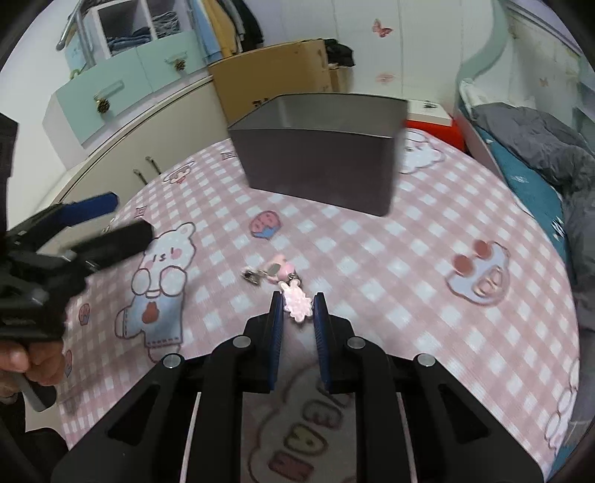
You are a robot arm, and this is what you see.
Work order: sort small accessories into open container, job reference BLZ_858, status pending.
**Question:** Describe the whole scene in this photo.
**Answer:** A black gripper holds a small pink charm with a metal clasp over a table covered in a pink and white checked cloth with cartoon bears. A dark grey open box stands on the table, and another black gripper is visible at the left with someone's fingers near it. Behind are cabinets, a cardboard box, hanging clothes and a bed with rumpled bedding.

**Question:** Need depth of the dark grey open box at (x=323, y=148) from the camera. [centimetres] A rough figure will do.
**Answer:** About 15 centimetres from the camera.

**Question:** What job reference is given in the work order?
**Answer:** BLZ_858

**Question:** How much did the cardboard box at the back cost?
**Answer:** The photo can't tell that.

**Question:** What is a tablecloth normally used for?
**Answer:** Covering and protecting a table.

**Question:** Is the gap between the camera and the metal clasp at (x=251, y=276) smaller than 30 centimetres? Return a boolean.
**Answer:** True

